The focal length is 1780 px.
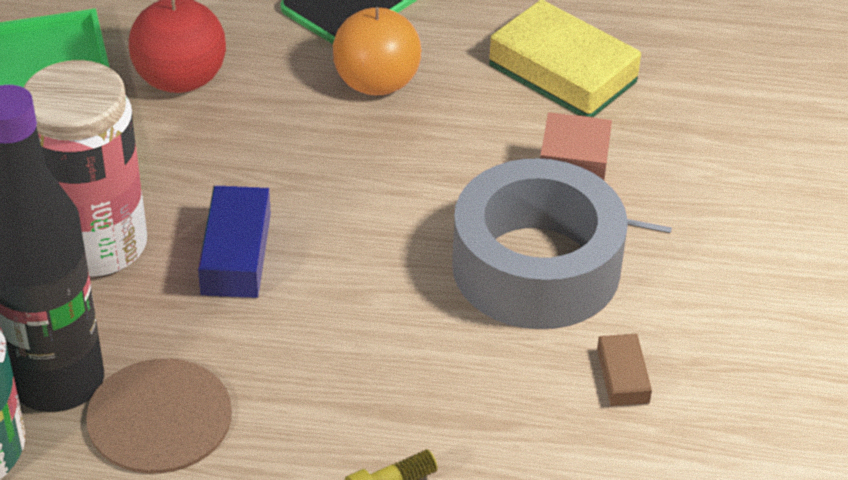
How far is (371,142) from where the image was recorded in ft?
4.283

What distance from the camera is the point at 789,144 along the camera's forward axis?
1.314 meters

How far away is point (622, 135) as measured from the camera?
1317 millimetres

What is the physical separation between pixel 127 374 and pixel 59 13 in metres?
0.390

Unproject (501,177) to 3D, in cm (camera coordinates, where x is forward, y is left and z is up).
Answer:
(121.1, -5.3, 4.3)

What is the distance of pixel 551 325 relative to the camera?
1.176 m

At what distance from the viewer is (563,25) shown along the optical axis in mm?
1359

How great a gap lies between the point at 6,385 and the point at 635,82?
0.553 meters

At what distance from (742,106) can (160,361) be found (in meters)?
0.490

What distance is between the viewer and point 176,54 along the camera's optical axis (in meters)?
1.294

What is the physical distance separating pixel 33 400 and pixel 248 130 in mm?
293

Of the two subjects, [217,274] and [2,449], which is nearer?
[2,449]

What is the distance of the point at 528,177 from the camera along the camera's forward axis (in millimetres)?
1212

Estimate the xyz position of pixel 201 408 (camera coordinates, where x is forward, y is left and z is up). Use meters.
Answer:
(1.119, 0.140, -0.106)

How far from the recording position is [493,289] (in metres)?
1.165

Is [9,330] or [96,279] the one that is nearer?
[9,330]
